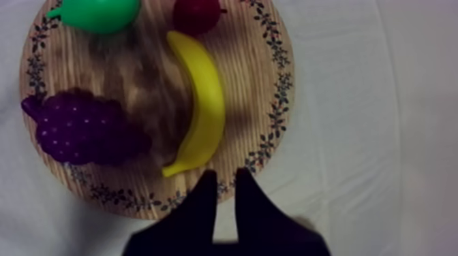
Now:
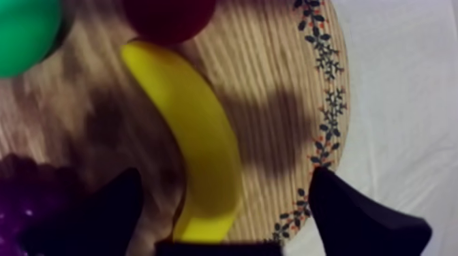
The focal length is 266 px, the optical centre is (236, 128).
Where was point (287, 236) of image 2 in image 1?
[254, 172]
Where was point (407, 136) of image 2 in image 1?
[344, 119]
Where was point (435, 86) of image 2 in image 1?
[367, 86]
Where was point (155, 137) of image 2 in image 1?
[176, 88]
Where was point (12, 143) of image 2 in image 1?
[79, 80]
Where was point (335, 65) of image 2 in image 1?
[284, 59]
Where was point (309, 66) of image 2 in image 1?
[268, 58]
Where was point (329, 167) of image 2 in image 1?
[282, 123]
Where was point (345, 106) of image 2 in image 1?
[291, 84]
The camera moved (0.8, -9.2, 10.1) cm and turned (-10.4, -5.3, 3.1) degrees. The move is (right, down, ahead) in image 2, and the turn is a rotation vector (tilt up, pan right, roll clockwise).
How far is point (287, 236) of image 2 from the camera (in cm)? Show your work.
Same point in image 1: (254, 172)
Lens distortion: too large to triangulate
Depth: about 19.4 cm
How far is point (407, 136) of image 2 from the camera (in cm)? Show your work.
Same point in image 1: (344, 119)
Lens distortion: too large to triangulate
Depth: about 22.7 cm
